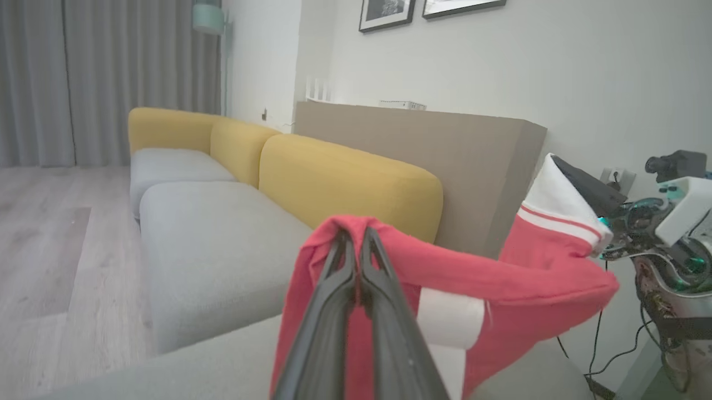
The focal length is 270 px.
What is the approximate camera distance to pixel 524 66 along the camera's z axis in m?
1.116

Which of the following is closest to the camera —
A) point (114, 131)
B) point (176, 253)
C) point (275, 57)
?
point (176, 253)

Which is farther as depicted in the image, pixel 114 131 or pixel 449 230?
pixel 114 131

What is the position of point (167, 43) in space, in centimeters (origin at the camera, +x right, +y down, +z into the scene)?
(-209.5, -188.1, 292.7)

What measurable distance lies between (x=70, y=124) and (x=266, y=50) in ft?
7.310

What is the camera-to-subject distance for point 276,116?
2196 mm

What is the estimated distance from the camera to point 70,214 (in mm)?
1688

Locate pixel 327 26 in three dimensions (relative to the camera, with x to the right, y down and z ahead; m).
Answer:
(-0.206, -1.345, 1.943)

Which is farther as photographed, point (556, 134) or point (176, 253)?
point (556, 134)

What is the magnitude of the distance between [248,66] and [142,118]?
1049mm

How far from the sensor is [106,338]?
888mm

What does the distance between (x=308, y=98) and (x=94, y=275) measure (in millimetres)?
1622

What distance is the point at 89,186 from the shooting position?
87.53 inches

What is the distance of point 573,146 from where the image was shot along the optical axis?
1014mm

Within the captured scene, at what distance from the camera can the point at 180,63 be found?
10.062ft

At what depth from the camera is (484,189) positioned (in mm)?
954

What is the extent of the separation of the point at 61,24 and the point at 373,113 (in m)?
3.279

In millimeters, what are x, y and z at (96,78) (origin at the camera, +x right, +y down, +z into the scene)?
(-2644, -1358, 2630)

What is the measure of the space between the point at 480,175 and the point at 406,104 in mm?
630

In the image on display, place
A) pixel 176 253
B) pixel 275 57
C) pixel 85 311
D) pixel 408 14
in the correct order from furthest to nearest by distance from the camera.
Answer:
pixel 275 57
pixel 408 14
pixel 85 311
pixel 176 253

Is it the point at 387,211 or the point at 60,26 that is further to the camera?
the point at 60,26

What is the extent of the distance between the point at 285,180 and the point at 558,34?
4.444ft

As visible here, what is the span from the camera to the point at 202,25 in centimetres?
269.0
